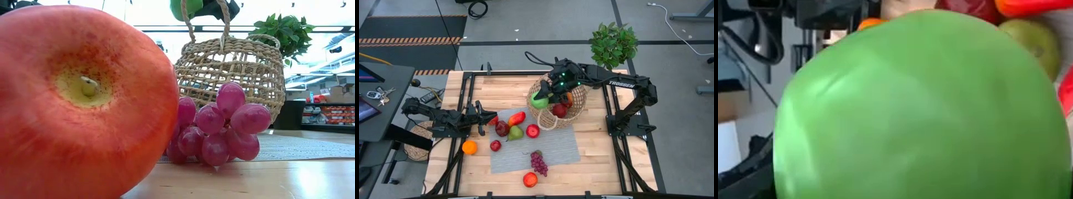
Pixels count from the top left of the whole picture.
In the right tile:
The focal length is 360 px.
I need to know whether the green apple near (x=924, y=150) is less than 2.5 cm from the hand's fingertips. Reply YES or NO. NO
